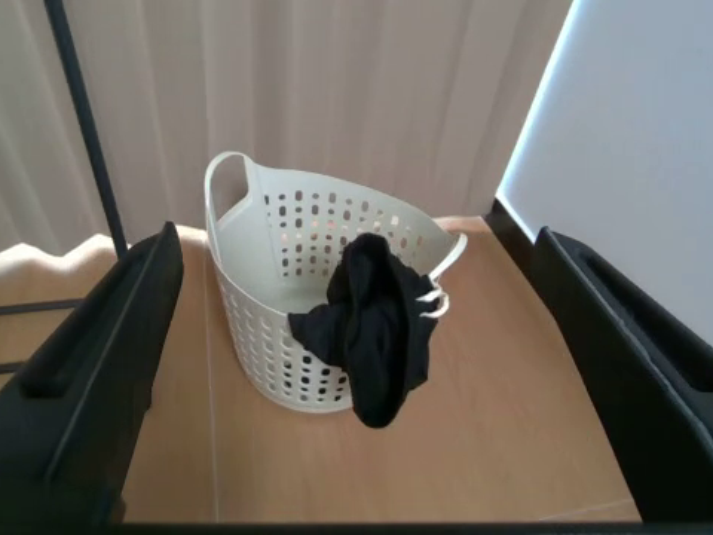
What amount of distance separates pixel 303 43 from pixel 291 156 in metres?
0.270

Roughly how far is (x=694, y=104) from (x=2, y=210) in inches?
55.79

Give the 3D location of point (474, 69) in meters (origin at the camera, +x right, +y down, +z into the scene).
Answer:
(0.273, -0.458, 1.132)

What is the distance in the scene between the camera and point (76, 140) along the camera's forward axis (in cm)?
102.3

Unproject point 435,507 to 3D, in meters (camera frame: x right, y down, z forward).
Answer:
(0.140, 0.419, 0.852)

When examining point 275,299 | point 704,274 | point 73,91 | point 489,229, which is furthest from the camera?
point 489,229

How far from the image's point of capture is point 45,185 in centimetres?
103.7

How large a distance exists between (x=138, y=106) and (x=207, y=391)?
2.039 feet

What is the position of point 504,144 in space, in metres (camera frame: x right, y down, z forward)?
(0.394, -0.326, 1.312)

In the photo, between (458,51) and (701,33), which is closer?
(701,33)

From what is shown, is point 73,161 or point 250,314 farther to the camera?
point 73,161

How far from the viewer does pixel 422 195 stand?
137.3cm

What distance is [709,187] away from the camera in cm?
85.0

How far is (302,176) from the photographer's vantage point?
972 millimetres

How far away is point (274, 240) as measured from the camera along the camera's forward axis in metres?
1.036

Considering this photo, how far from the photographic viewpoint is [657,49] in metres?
0.918

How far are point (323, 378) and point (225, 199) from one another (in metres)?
0.592

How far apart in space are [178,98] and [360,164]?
465 millimetres

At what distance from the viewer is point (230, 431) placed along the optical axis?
2.944 feet

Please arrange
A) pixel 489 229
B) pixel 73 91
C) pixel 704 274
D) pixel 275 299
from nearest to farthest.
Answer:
1. pixel 73 91
2. pixel 704 274
3. pixel 275 299
4. pixel 489 229

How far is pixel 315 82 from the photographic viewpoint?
105.3 centimetres

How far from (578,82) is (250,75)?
0.727m

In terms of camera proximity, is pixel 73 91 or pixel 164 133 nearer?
pixel 73 91
